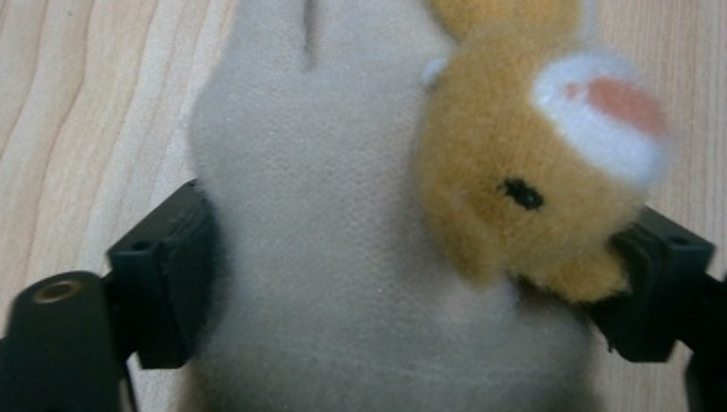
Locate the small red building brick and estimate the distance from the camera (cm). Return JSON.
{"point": null, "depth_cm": null}
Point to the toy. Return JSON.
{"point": [342, 223]}
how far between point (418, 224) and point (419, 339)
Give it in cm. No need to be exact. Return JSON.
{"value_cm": 2}
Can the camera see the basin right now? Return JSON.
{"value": false}
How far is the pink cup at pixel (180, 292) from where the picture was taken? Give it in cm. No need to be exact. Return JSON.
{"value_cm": null}
